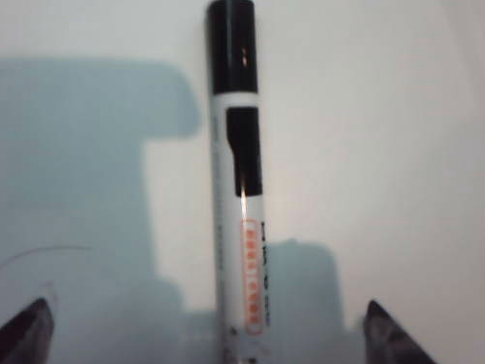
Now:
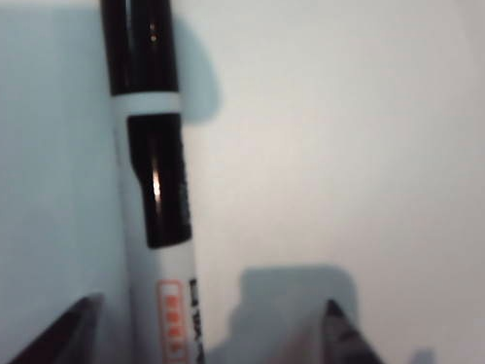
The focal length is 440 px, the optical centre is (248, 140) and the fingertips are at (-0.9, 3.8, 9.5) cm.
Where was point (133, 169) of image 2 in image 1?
[228, 143]
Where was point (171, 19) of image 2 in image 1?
[255, 46]
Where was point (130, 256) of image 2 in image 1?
[222, 202]
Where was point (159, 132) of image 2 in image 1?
[243, 121]
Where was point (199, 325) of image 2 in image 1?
[265, 255]
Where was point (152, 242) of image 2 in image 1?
[238, 193]
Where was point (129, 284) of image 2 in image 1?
[217, 224]
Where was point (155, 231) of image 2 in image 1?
[240, 185]
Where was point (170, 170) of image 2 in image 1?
[250, 147]
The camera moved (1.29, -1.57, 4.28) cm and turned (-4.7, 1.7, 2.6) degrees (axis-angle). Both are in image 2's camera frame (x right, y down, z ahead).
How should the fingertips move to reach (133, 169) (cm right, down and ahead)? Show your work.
Match in image 1: (228, 143)
Lens distortion: small
Corrected for the turn = (228, 143) rotated by (4.7, -1.7, -2.6) degrees = (214, 108)
Disparity in x = 214 − 133 = 81 px
Pixels from centre = 214 − 248 = -34 px
Depth = (focal length × move right − pixels from centre × move ahead) ÷ disparity = (440 × 1.29 − (-34) × 4.28) ÷ 81 = (567.6 − (-145.52)) ÷ 81 = 713.12 ÷ 81 = 8.8 cm
Right of the camera = (x − centre x) × depth ÷ focal length = (133 − 248) × 8.8 ÷ 440 = -2.3 cm
Down from the camera = (y − centre y) × depth ÷ focal length = (169 − 140) × 8.8 ÷ 440 = 0.6 cm
From the fingertips = (right, down, depth) − fingertips = (-2.3, 0.6, 8.8) − (-0.9, 3.8, 9.5) = (-1.4, -3.2, -0.7) cm
If I closed now, would that point be between the fingertips? no
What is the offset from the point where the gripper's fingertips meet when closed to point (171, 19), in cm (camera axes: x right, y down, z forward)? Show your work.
Match in image 1: (255, 46)
Lens distortion: small
Corrected for the turn = (255, 46) rotated by (4.7, -1.7, -2.6) degrees = (237, 8)
Disparity in x = 237 − 171 = 66 px
Pixels from centre = 237 − 248 = -11 px
Depth = (focal length × move right − pixels from centre × move ahead) ÷ disparity = (440 × 1.29 − (-11) × 4.28) ÷ 66 = (567.6 − (-47.08)) ÷ 66 = 614.68 ÷ 66 = 9.3 cm
Right of the camera = (x − centre x) × depth ÷ focal length = (171 − 248) × 9.3 ÷ 440 = -1.6 cm
Down from the camera = (y − centre y) × depth ÷ focal length = (19 − 140) × 9.3 ÷ 440 = -2.6 cm
From the fingertips = (right, down, depth) − fingertips = (-1.6, -2.6, 9.3) − (-0.9, 3.8, 9.5) = (-0.7, -6.4, -0.2) cm
If I closed now, would that point be between the fingertips? no
